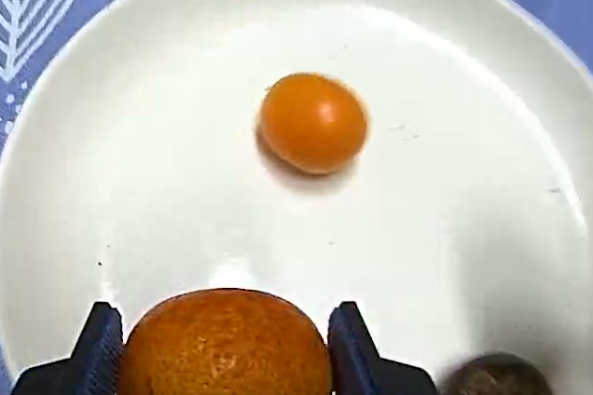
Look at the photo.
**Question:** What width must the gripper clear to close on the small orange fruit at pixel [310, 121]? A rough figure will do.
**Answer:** ~4 centimetres

